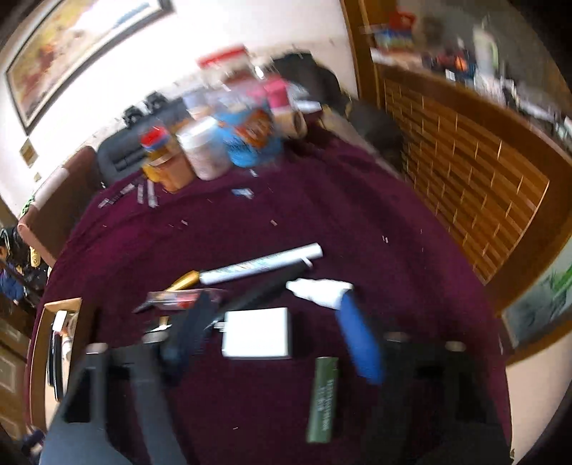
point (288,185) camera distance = 0.345 m.
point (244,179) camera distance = 0.391 m.
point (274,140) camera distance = 0.358 m.
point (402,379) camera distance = 0.051 m.
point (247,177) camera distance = 0.391 m.
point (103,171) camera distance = 1.286 m.
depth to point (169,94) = 1.244 m.
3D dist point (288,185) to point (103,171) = 1.707 m.
